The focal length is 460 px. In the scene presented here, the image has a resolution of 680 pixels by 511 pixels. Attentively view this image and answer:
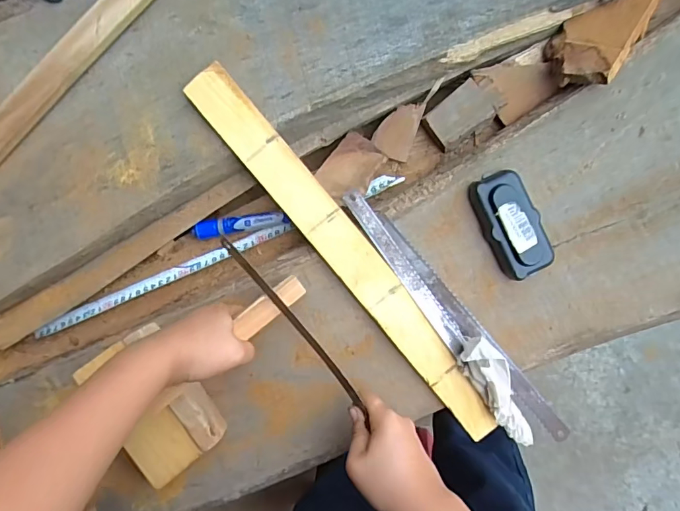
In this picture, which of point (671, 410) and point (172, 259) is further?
point (671, 410)

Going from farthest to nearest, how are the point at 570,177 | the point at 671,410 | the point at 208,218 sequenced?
the point at 671,410, the point at 208,218, the point at 570,177

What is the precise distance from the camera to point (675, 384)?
1085mm

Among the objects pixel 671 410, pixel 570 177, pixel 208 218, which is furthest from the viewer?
pixel 671 410

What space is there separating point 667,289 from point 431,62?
328mm

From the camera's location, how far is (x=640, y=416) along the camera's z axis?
3.607 feet

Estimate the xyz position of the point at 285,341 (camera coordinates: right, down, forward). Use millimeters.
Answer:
(-59, 94, 506)

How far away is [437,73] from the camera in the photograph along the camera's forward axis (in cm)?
48.1

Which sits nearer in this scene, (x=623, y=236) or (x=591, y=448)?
(x=623, y=236)

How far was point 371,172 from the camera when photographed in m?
0.491

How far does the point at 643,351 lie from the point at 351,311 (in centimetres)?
93.0

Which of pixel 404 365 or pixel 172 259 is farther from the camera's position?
pixel 172 259

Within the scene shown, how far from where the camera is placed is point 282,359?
0.505 meters

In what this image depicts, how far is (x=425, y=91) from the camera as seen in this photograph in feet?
1.620

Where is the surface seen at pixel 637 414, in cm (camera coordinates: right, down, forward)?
(70.8, 37.7, 110.0)

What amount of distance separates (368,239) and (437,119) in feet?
0.475

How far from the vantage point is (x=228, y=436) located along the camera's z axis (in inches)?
20.12

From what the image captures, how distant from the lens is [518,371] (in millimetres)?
478

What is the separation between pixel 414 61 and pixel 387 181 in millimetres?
125

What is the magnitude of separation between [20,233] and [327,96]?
361 mm

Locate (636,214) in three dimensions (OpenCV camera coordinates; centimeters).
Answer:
(29.7, -4.1, 46.2)

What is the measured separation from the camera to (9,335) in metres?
0.537

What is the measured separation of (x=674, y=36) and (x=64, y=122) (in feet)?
2.045
